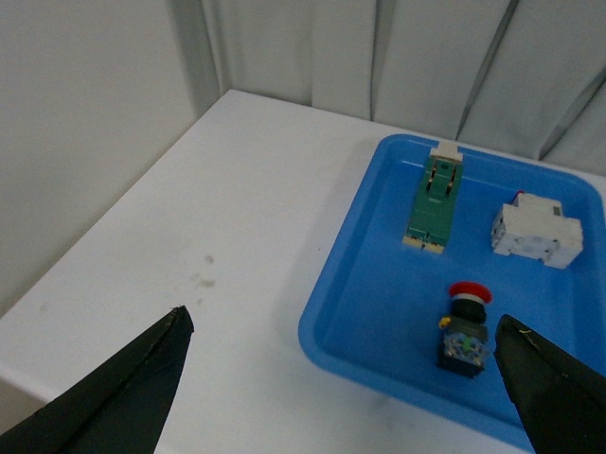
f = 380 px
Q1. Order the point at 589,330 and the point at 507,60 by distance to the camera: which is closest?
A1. point at 589,330

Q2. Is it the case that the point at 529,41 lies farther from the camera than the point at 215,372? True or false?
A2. true

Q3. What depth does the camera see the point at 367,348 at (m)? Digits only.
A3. 0.342

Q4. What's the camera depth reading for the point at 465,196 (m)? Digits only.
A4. 0.464

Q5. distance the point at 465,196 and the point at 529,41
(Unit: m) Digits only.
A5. 0.177

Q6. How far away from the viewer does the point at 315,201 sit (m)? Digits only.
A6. 0.461

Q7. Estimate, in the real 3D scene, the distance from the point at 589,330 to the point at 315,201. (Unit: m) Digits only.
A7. 0.300

